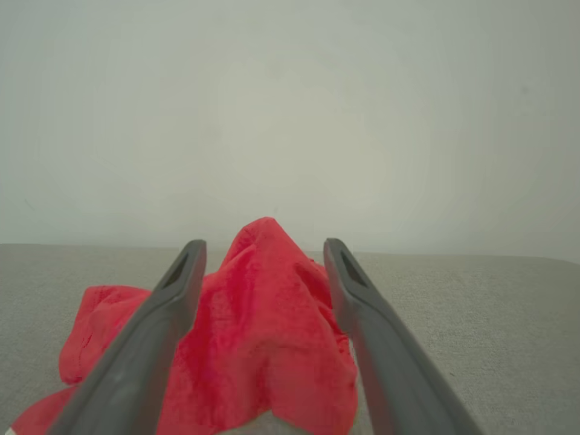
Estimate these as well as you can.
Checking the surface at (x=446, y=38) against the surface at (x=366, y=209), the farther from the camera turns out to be the surface at (x=366, y=209).
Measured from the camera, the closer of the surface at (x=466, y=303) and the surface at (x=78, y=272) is the surface at (x=466, y=303).
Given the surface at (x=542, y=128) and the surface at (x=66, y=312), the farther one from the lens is the surface at (x=542, y=128).
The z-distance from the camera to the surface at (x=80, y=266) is 36.7 centimeters.
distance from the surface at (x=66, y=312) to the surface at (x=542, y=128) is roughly 63.2 centimeters
